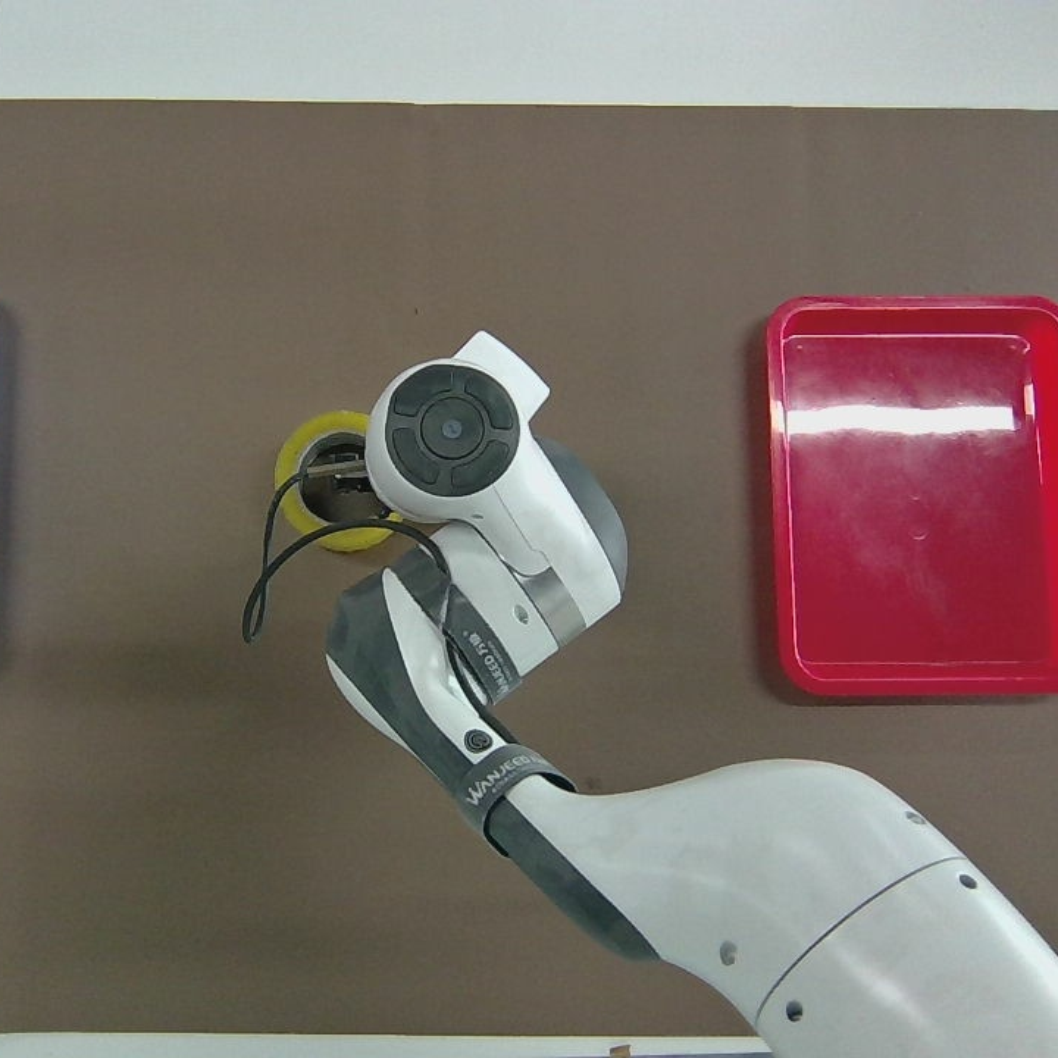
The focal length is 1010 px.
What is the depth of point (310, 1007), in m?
0.814
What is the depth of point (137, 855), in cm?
83.0
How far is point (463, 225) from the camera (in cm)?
88.6
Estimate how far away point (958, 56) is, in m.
0.911
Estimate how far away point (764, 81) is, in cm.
90.7
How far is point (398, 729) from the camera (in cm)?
52.9
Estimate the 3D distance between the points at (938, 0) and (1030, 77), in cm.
10.9
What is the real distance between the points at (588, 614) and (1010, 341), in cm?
56.3
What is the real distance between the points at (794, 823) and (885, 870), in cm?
3.6
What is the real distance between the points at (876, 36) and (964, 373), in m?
0.320
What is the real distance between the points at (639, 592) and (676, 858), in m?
0.449
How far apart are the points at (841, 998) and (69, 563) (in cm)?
67.3
